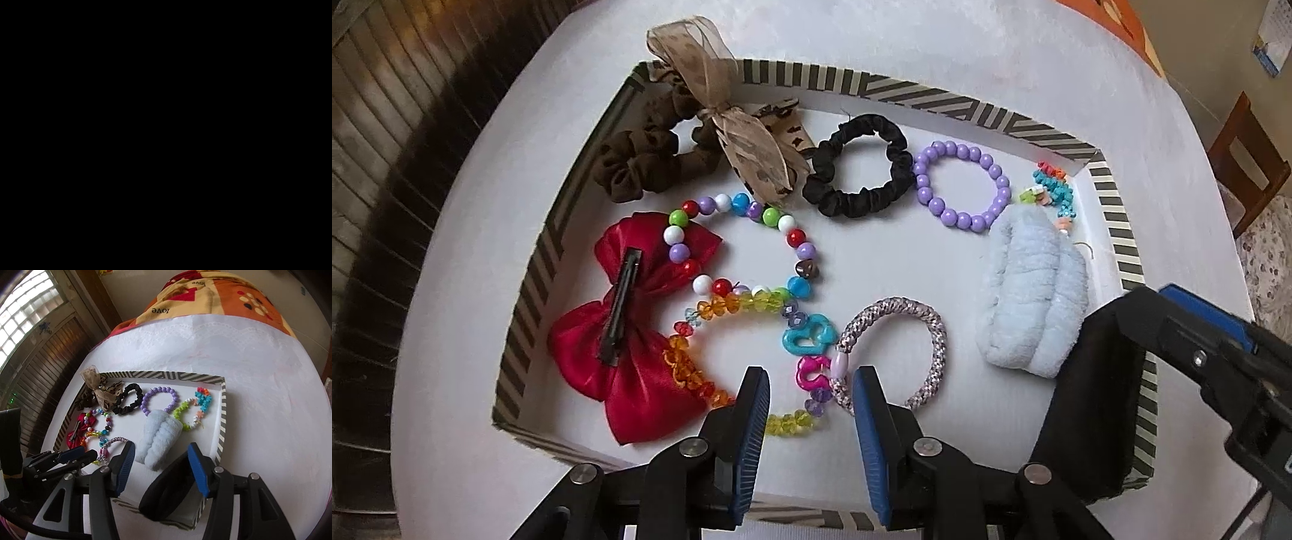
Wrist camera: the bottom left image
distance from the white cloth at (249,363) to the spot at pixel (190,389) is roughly 0.146m
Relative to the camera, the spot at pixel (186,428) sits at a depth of 0.192m.
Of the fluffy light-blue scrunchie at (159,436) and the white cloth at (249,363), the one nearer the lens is the fluffy light-blue scrunchie.
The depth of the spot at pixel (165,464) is 0.180m.
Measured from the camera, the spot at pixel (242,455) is 0.154m away.
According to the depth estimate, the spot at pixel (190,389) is 0.229m from the camera.
